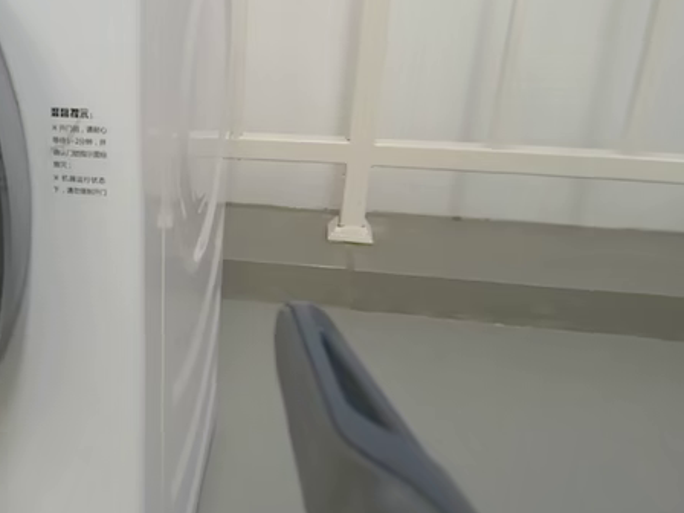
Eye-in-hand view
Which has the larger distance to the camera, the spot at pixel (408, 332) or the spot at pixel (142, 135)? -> The spot at pixel (408, 332).
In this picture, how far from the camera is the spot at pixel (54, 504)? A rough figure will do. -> I'd estimate 0.4 meters.
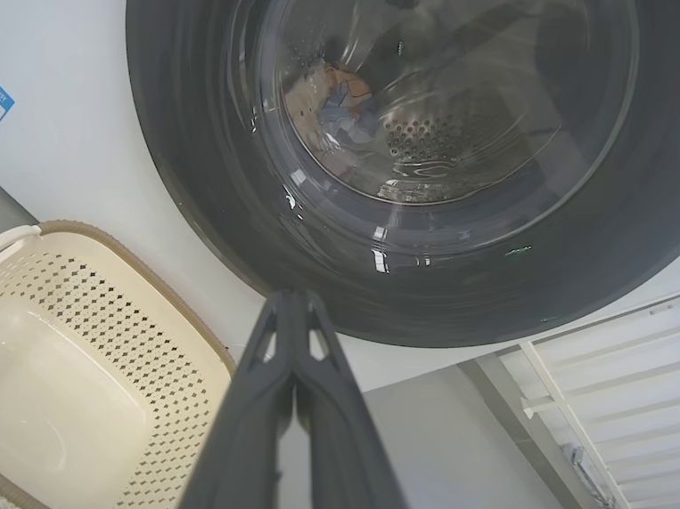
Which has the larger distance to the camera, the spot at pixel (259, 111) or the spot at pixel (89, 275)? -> The spot at pixel (89, 275).
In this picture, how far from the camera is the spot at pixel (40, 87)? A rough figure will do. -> I'd estimate 0.4 meters.
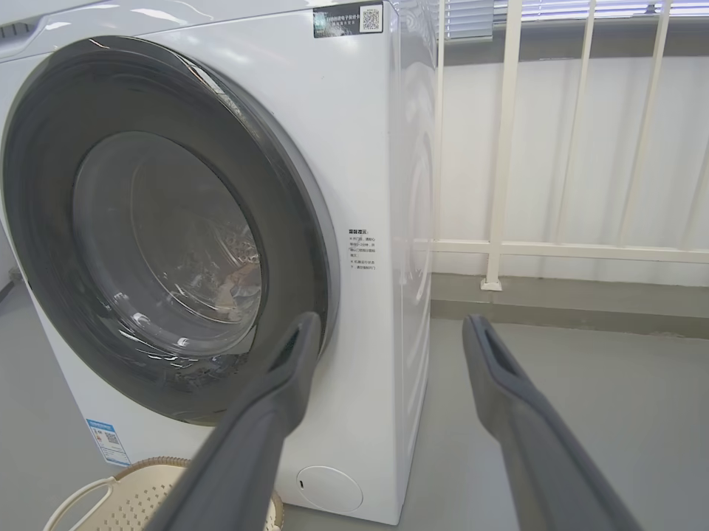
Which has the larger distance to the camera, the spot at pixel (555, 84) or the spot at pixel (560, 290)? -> The spot at pixel (560, 290).
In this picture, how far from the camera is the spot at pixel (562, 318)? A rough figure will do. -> I'd estimate 1.1 meters.
